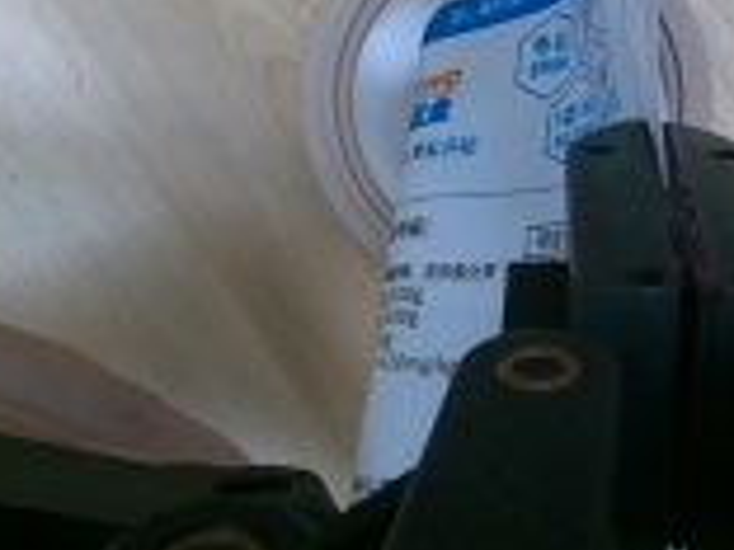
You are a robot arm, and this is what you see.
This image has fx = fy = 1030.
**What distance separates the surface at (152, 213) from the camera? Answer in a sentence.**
I'd estimate 29 cm.

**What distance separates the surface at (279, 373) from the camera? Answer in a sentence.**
I'd estimate 29 cm.

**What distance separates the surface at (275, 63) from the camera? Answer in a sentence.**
I'd estimate 29 cm.

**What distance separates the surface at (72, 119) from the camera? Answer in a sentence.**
I'd estimate 29 cm.

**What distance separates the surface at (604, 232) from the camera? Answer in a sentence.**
I'd estimate 9 cm.

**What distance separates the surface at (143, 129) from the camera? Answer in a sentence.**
I'd estimate 29 cm.

